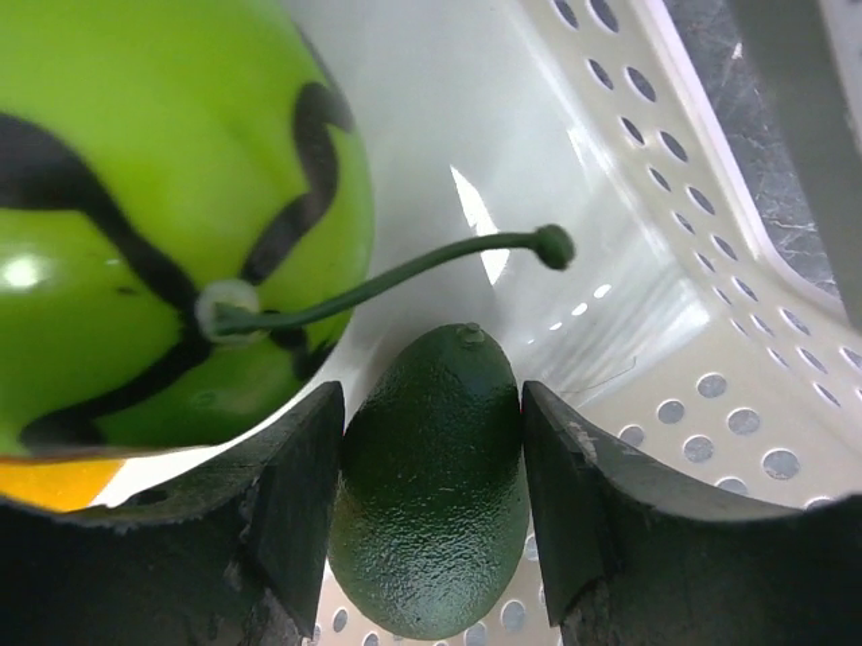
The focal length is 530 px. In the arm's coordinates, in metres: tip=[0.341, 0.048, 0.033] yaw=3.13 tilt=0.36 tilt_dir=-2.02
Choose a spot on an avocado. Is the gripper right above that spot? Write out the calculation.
Avocado: at (433, 501)
Spot straight below the gripper: (430, 389)
Error right in the picture: about -0.005 m
Error up in the picture: about -0.003 m
Picture right, in the arm's axes = (cos(yaw), sin(yaw)) = (cos(3.13), sin(3.13)) = (-1.000, 0.012)
Picture up, in the arm's axes = (-sin(yaw), cos(yaw)) = (-0.012, -1.000)
Move = error right * picture right + error up * picture up = -0.005 * (-1.000, 0.012) + (-0.003) * (-0.012, -1.000) = (0.005, 0.003) m
Target = tip + move = (0.341, 0.048) + (0.005, 0.003) = (0.346, 0.051) m
Length of the move = sqrt(0.005^2 + 0.003^2) = 0.006 m
Lined up (within 0.02 m)? 0.006 < 0.02, so yes
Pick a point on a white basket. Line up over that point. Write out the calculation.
White basket: at (680, 335)
Spot straight below the gripper: (430, 389)
Error right in the picture: about 0.088 m
Error up in the picture: about -0.001 m
Picture right, in the arm's axes = (cos(yaw), sin(yaw)) = (cos(3.13), sin(3.13)) = (-1.000, 0.012)
Picture up, in the arm's axes = (-sin(yaw), cos(yaw)) = (-0.012, -1.000)
Move = error right * picture right + error up * picture up = 0.088 * (-1.000, 0.012) + (-0.001) * (-0.012, -1.000) = (-0.088, 0.002) m
Target = tip + move = (0.341, 0.048) + (-0.088, 0.002) = (0.253, 0.050) m
Length of the move = sqrt((-0.088)^2 + 0.002^2) = 0.088 m
Lined up already (within 0.02 m)? 0.088 >= 0.02, so no
